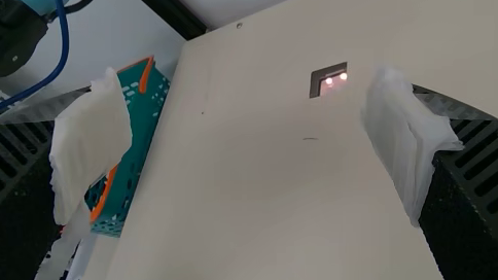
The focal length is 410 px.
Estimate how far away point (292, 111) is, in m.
0.617
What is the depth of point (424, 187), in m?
0.092
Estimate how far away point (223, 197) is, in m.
0.610
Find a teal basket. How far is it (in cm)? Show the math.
Position in the image: (144, 86)
Opposite edges: (102, 233), (149, 58)
Size in the image = sqrt((149 - 102)^2 + (233 - 58)^2) = 181 px
True size ≈ 36.7 cm
Depth = focal length * true size / size in the image = 410 * 36.7 / 181 = 83.1 cm
